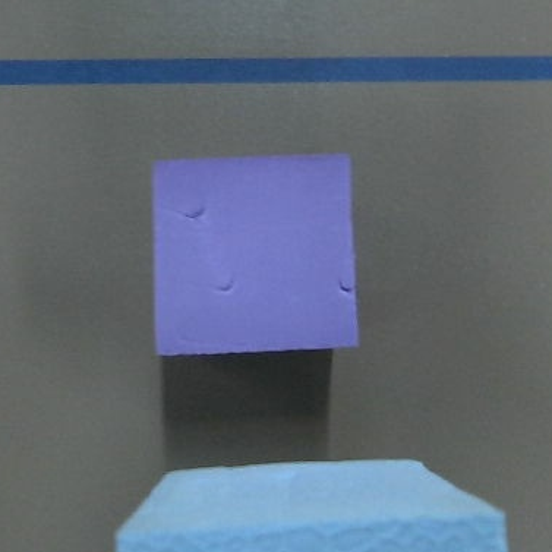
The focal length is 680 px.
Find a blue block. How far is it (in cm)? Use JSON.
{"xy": [300, 541], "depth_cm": 11.4}
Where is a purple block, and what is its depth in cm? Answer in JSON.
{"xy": [252, 232], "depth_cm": 20.4}
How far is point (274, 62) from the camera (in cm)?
27.0
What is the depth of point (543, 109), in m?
0.267
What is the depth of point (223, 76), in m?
0.270
